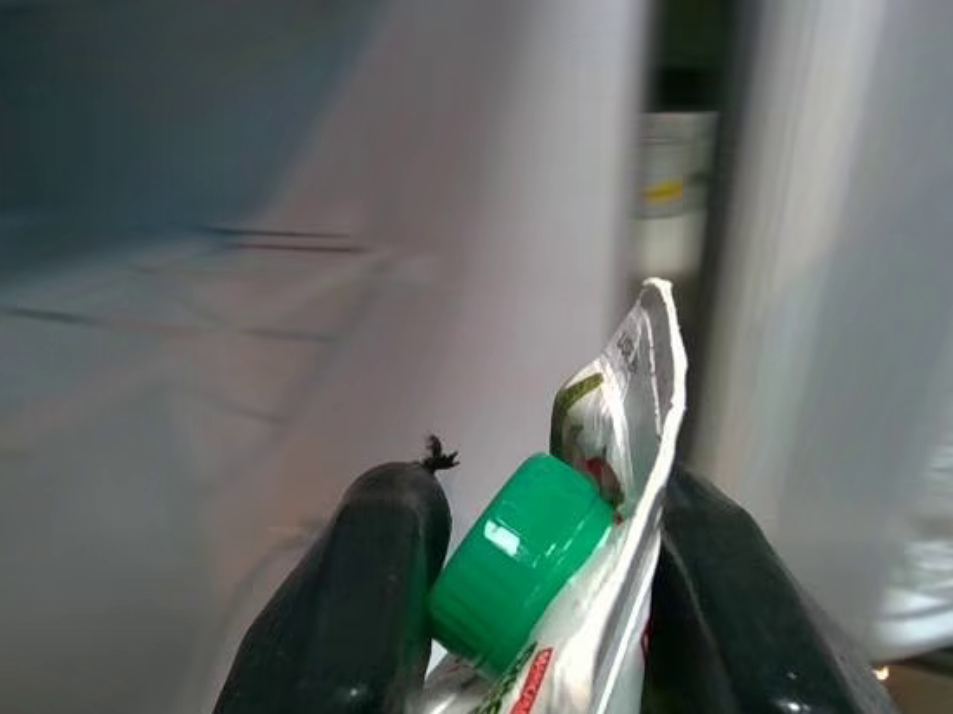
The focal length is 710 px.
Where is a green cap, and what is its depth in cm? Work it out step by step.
Pixel: (548, 519)
Endpoints: (450, 651), (580, 473)
Size in the image = √((580 - 450)² + (651 - 473)²) = 220 px
True size ≈ 2.4 cm
Depth = focal length × true size / size in the image = 710 × 2.4 / 220 = 7.7 cm
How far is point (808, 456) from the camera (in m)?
0.311
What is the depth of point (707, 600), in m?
0.063
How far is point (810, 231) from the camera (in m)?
0.274
